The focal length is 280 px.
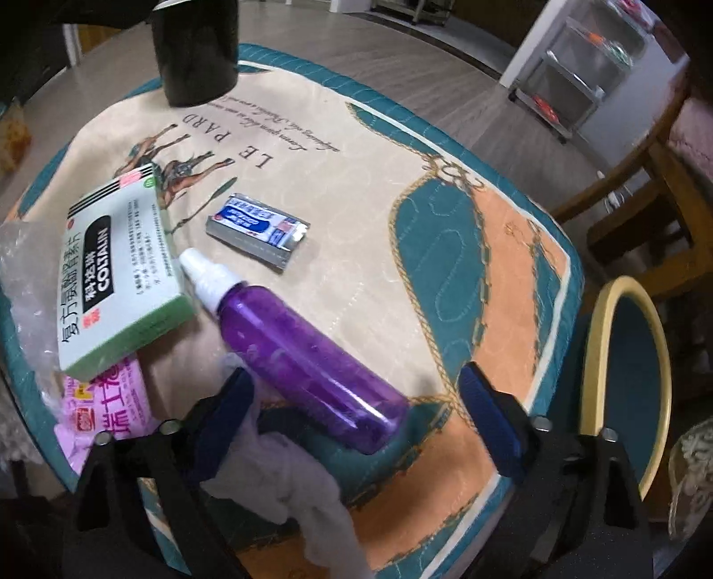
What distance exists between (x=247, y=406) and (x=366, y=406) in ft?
0.16

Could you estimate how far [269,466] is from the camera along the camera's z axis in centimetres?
9.4

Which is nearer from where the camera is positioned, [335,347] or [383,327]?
[335,347]

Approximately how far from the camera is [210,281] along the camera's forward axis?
0.360 feet

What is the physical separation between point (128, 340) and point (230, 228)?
0.08 m

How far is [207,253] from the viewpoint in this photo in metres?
0.14

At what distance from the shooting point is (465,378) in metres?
0.10

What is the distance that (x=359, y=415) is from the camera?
9.5cm

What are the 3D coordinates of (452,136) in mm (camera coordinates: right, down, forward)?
(249, -414, 607)

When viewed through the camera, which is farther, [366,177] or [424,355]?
[366,177]

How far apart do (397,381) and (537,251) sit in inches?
6.04

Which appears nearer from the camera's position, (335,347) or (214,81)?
(335,347)

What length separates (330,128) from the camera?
18.8cm

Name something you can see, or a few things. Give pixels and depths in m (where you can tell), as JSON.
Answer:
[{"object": "small foil packet", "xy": [257, 230], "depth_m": 0.135}, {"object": "patterned tabletop", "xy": [357, 169], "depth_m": 0.178}, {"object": "purple bottle", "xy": [308, 361], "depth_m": 0.101}, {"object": "crumpled tissue", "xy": [303, 495], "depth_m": 0.094}, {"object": "medicine box", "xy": [120, 276]}, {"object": "yellow-rimmed bin", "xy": [624, 356]}]

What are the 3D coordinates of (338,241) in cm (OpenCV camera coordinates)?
(-1.1, -3.0, 15.6)

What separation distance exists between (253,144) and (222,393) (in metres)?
0.17

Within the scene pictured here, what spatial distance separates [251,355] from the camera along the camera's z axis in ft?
0.34

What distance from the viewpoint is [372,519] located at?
104mm
